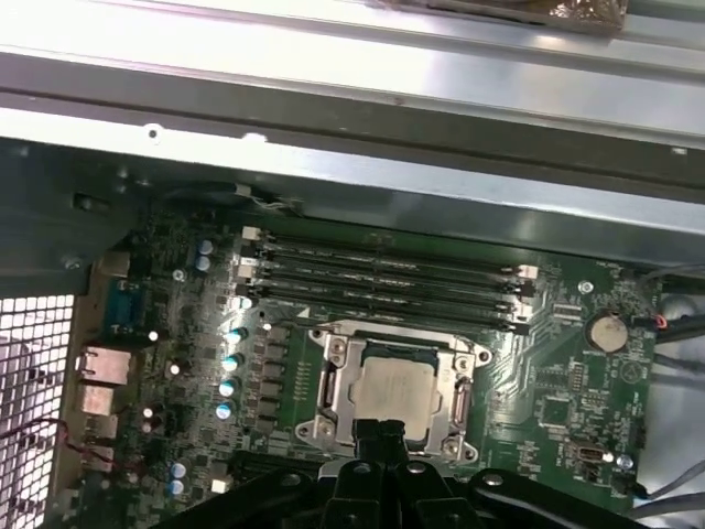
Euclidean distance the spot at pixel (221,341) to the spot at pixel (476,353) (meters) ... 0.143
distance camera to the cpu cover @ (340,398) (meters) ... 0.238
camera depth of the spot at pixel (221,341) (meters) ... 0.246
